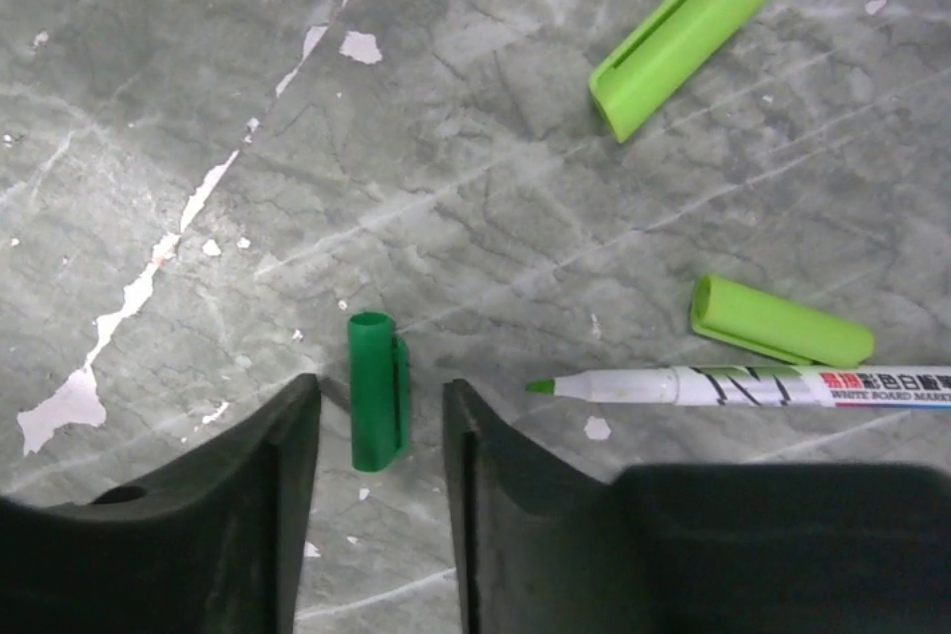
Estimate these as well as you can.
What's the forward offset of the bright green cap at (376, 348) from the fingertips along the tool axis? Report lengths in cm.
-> 0.5 cm.
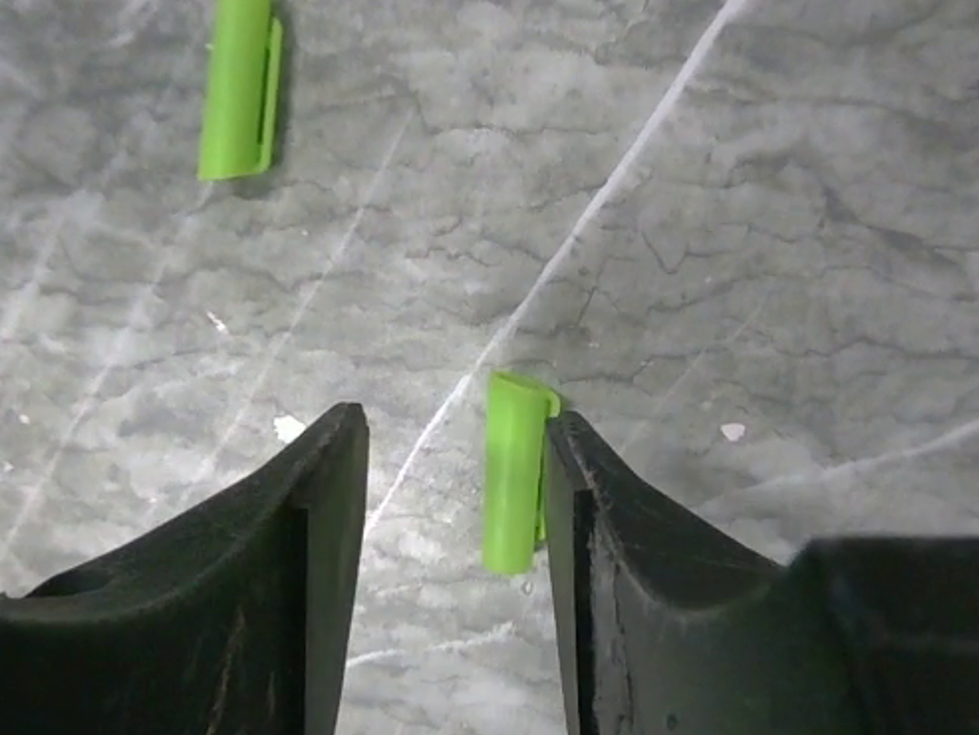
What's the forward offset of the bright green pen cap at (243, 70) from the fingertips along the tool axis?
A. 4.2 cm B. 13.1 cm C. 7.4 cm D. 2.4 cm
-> C
